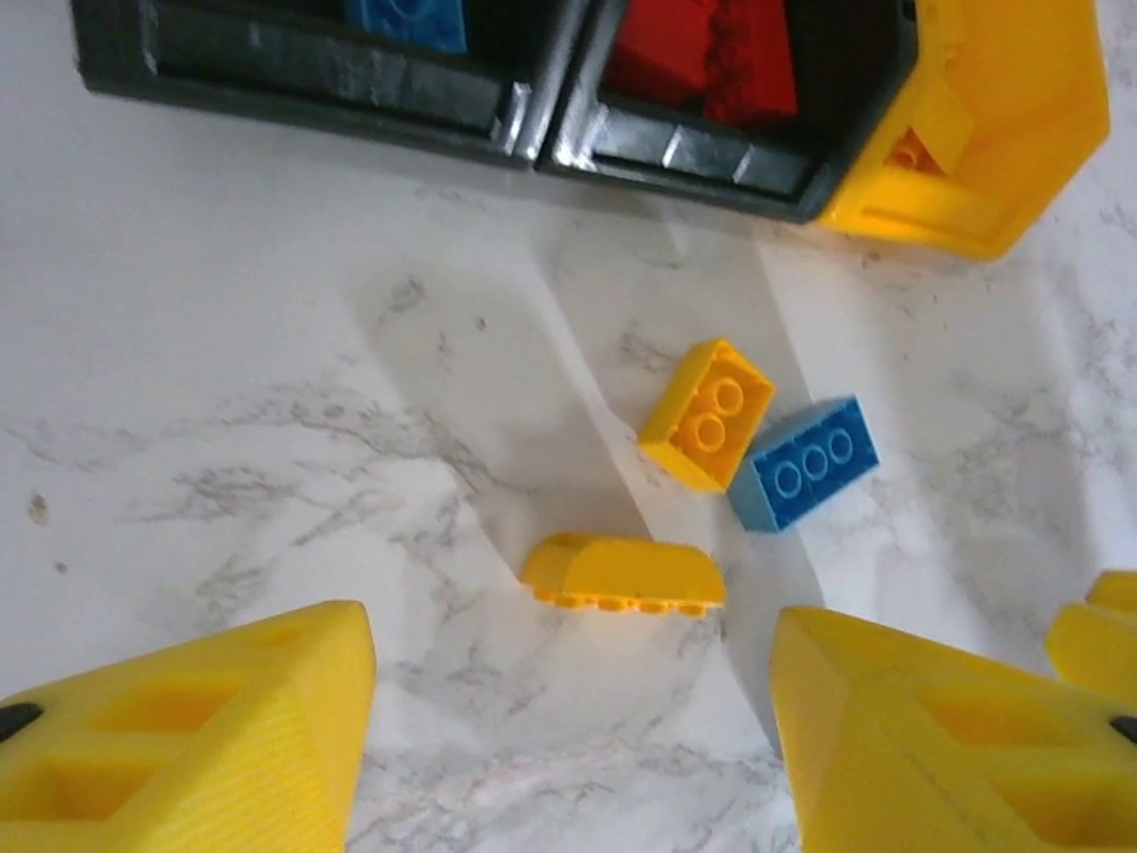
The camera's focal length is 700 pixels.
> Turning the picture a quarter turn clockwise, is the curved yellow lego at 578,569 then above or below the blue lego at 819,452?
Above.
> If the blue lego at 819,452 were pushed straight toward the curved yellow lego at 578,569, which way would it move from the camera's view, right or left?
Left.
